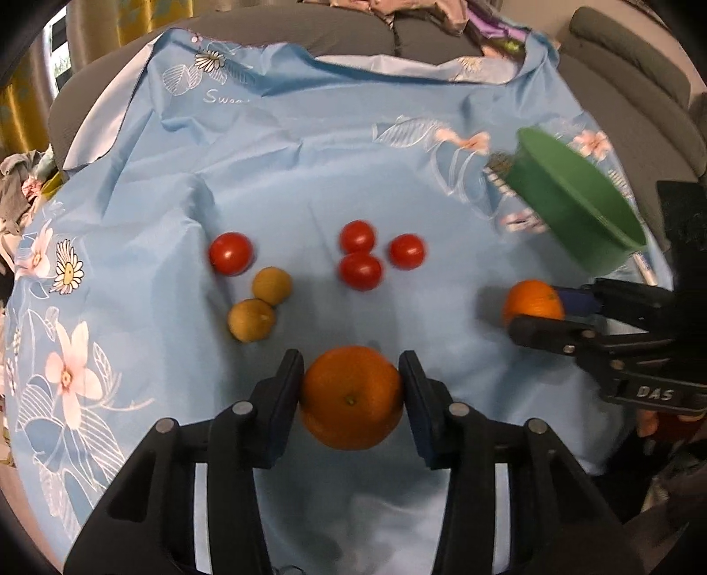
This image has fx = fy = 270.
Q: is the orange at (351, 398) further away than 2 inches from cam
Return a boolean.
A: true
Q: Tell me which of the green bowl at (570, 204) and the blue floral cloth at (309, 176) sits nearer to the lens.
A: the green bowl
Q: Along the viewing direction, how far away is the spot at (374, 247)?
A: 8.2 inches
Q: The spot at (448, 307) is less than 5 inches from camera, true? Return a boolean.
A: false
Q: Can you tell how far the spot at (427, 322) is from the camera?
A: 7.0 inches
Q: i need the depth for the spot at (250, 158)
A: 8.5 inches
